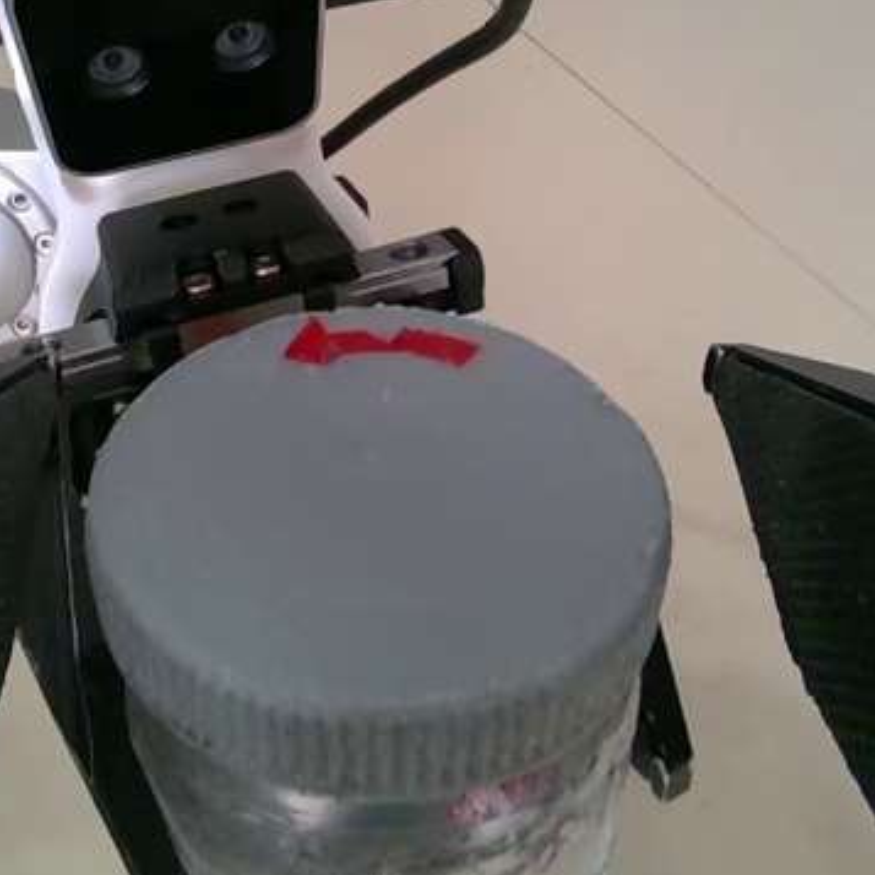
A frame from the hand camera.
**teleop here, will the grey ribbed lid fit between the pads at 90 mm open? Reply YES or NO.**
YES

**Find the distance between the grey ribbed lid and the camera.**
About 73 mm from the camera.

